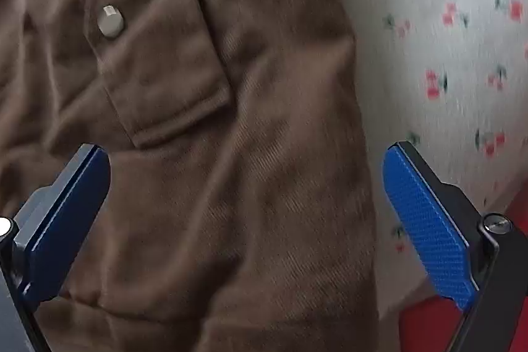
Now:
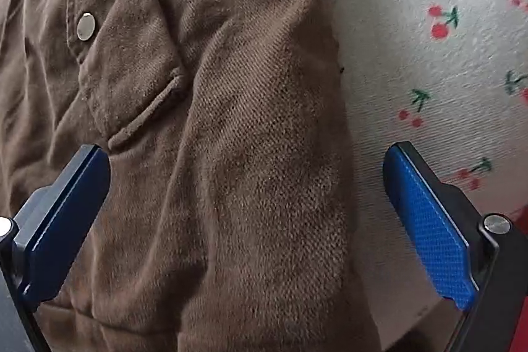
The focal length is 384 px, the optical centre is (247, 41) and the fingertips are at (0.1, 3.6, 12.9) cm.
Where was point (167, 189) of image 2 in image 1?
[206, 190]
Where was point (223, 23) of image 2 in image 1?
[264, 52]
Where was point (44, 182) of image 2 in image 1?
[44, 174]
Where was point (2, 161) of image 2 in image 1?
out of view
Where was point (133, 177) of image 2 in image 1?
[163, 177]
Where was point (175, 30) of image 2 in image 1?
[219, 48]
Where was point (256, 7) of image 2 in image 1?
[296, 45]
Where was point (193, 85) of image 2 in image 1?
[240, 103]
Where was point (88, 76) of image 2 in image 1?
[113, 71]
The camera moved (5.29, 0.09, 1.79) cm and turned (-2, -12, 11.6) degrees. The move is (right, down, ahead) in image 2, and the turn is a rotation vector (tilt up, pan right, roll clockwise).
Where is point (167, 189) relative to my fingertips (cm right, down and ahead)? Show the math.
In image 1: (206, 190)
Lens distortion: large, but it has little effect on this depth
Without the rotation = (206, 190) rotated by (2, 12, -11.6) degrees = (316, 173)
Shift in x = 316 − 167 = 149 px
Pixels from centre = 316 − 247 = 69 px
Depth = (focal length × move right − pixels from centre × move ahead) ÷ shift = (384 × 5.29 − 69 × 1.79) ÷ 149 = (2031.36 − 123.51) ÷ 149 = 1907.85 ÷ 149 = 12.8 cm
Right of the camera ≈ -2.9 cm
Down from the camera ≈ 5.3 cm
Offset = (right, down, depth) − fingertips = (-2.9, 5.3, 12.8) − (0.1, 3.6, 12.9) = (-3.0, 1.7, -0.1) cm
If I closed now, would that point be between the fingertips? maybe
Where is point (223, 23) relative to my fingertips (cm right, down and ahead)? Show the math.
In image 1: (264, 52)
Lens distortion: small
Without the rotation = (264, 52) rotated by (2, 12, -11.6) degrees = (347, 27)
Shift in x = 347 − 223 = 124 px
Pixels from centre = 347 − 247 = 100 px
Depth = (focal length × move right − pixels from centre × move ahead) ÷ shift = (384 × 5.29 − 100 × 1.79) ÷ 124 = (2031.36 − 179) ÷ 124 = 1852.36 ÷ 124 = 14.9 cm
Right of the camera = (x − centre x) × depth ÷ focal length = (223 − 247) × 14.9 ÷ 384 = -0.9 cm
Down from the camera = (y − centre y) × depth ÷ focal length = (23 − 41) × 14.9 ÷ 384 = -0.7 cm
Offset = (right, down, depth) − fingertips = (-0.9, -0.7, 14.9) − (0.1, 3.6, 12.9) = (-1.0, -4.3, 2.0) cm
If I closed now, would that point be between the fingertips? no
